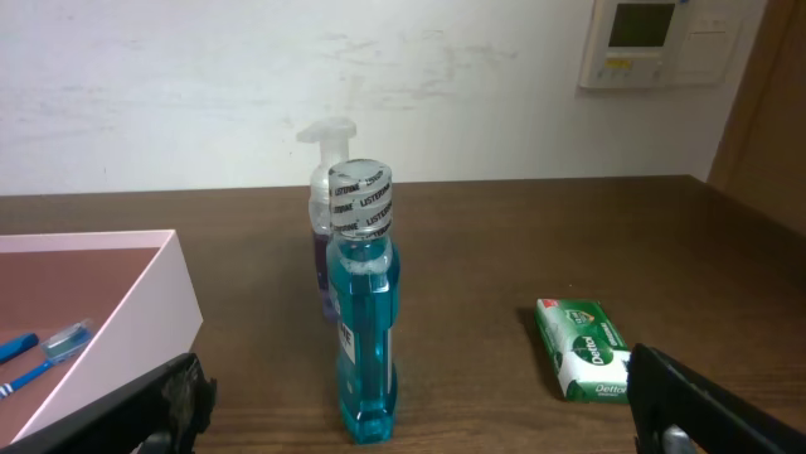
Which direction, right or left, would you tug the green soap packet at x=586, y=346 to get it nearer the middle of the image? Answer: left
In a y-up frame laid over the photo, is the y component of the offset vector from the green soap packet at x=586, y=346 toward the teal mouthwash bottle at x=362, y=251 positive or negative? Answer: positive
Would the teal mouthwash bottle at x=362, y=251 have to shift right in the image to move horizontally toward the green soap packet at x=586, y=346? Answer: yes
